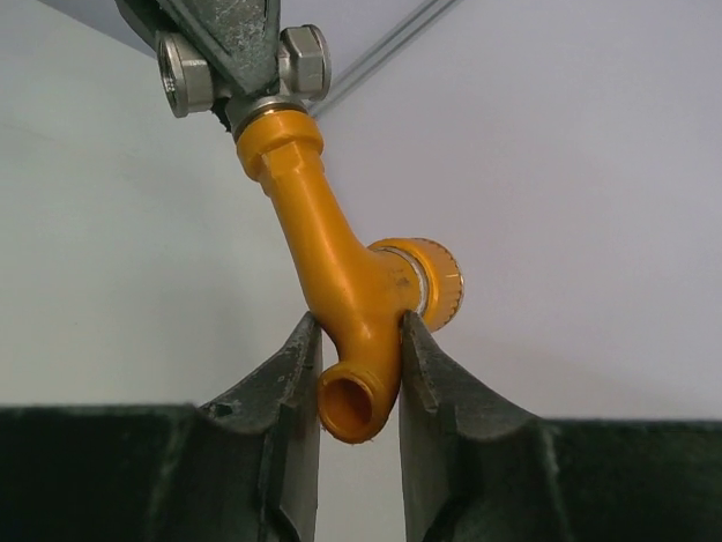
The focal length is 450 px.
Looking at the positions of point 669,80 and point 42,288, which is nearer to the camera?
point 42,288

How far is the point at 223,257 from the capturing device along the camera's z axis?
0.61 m

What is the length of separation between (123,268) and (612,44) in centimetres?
73.3

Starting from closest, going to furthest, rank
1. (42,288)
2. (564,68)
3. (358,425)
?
1. (358,425)
2. (42,288)
3. (564,68)

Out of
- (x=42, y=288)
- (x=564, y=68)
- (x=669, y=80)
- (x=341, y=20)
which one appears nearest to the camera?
(x=42, y=288)

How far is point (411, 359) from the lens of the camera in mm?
105

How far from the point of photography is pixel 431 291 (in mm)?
155

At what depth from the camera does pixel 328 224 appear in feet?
0.43

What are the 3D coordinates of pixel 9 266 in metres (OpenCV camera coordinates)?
(-0.316, -0.004, 0.407)

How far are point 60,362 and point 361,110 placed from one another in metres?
0.72

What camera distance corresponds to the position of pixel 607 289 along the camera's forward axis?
2.080 ft

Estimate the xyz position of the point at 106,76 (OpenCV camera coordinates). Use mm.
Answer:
(-335, -256, 593)

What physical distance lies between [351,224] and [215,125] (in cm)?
31.9

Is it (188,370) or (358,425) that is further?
(188,370)

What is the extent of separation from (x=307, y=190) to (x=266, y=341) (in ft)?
1.63

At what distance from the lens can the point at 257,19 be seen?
137mm

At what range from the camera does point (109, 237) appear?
1.619 feet

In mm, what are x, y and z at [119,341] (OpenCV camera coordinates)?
(-241, 71, 452)

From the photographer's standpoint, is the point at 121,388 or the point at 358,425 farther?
the point at 121,388

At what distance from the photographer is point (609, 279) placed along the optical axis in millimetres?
634

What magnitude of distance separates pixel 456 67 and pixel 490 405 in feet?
2.77

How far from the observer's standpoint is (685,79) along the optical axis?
1.958ft

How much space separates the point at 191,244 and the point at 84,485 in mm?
584
